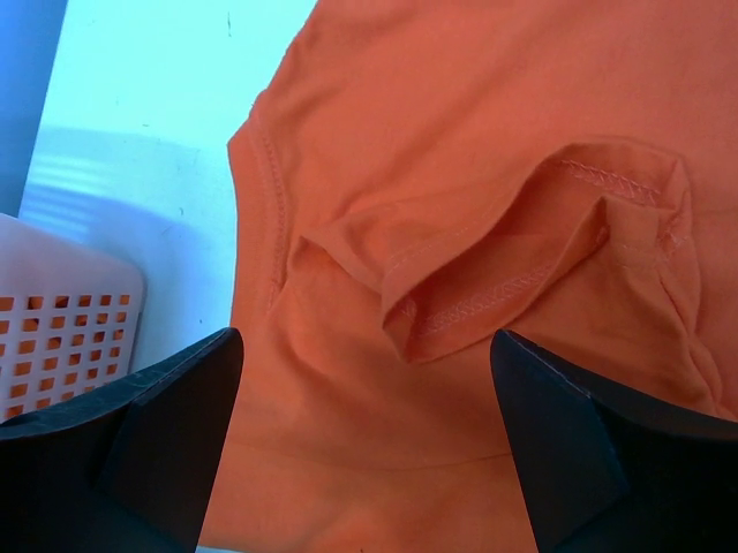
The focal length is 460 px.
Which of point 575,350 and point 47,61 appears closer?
point 575,350

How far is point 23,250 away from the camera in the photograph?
0.707ft

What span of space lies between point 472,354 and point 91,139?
1.084 feet

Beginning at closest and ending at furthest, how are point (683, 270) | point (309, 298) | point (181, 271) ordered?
point (683, 270) → point (309, 298) → point (181, 271)

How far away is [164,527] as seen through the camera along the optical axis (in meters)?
0.094

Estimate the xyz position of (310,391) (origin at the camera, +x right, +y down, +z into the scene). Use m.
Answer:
(-0.026, 0.054, 0.209)

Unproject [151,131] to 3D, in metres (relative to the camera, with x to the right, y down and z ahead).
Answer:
(-0.148, -0.098, 0.310)

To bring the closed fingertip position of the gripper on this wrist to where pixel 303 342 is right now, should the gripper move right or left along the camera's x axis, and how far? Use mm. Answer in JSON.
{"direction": "left", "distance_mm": 27}

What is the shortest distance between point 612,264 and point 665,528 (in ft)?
0.370

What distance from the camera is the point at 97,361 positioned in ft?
0.866

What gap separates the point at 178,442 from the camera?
101 mm

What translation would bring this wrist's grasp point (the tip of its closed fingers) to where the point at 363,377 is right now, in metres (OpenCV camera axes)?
(0.002, 0.026, 0.049)

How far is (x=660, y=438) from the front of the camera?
0.060 meters

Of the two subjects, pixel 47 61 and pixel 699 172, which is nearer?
pixel 699 172

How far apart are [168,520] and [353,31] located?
0.217 m

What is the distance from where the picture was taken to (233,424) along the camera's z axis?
22.9cm

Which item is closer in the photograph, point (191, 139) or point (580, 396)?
point (580, 396)

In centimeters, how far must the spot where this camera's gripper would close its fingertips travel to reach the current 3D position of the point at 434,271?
4.7

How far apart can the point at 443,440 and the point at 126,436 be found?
0.425 feet

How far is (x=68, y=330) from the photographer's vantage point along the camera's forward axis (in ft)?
0.789

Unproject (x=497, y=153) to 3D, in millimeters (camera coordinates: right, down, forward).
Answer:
(53, -49, 184)

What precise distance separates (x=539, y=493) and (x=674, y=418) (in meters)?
0.044

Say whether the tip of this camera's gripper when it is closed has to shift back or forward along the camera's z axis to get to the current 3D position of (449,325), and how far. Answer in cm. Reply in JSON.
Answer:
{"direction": "forward", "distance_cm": 3.2}

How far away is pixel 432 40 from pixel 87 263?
219mm

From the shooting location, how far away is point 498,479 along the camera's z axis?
0.558 feet

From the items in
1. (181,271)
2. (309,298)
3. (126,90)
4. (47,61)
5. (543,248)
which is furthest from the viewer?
(47,61)

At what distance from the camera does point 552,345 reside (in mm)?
164
